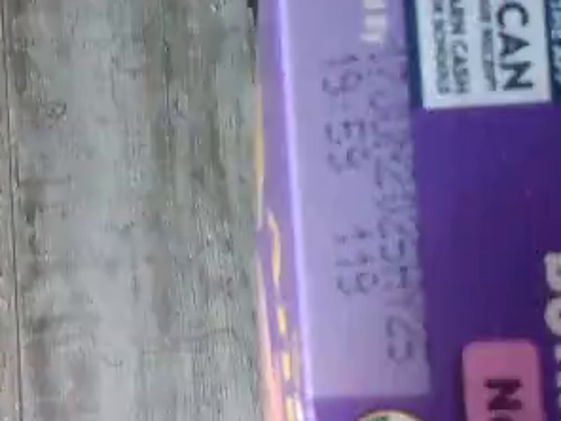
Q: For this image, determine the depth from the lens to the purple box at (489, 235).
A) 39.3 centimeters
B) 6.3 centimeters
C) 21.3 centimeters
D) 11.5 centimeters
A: D
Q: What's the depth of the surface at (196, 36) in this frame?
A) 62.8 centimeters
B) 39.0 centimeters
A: B
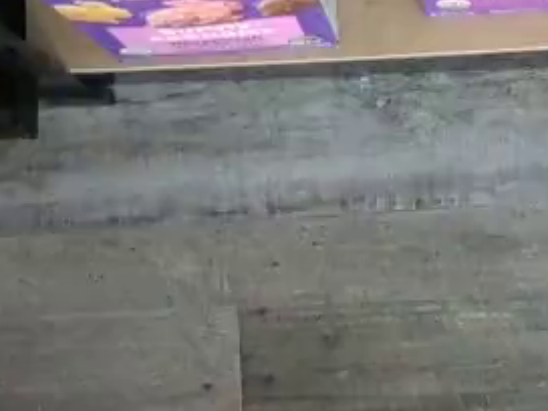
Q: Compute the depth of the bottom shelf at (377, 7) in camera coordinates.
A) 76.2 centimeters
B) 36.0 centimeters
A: A
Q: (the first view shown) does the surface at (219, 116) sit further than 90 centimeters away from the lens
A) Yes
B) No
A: B
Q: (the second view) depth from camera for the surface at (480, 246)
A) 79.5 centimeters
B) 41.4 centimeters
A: A
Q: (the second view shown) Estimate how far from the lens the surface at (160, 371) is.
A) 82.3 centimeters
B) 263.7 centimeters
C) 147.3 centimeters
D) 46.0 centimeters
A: A
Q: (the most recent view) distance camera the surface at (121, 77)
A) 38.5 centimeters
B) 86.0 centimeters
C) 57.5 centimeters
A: B
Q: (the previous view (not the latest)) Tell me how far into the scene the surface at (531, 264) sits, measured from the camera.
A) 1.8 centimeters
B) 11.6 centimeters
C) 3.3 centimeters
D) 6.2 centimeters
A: B
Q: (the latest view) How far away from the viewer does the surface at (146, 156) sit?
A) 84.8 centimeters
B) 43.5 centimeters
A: A
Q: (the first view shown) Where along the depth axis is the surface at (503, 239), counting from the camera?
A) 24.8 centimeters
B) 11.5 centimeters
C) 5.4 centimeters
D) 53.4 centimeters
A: B
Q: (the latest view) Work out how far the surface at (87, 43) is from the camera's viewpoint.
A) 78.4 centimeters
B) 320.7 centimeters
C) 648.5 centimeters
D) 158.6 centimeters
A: A
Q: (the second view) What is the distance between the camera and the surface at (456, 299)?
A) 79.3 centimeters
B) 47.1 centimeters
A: A
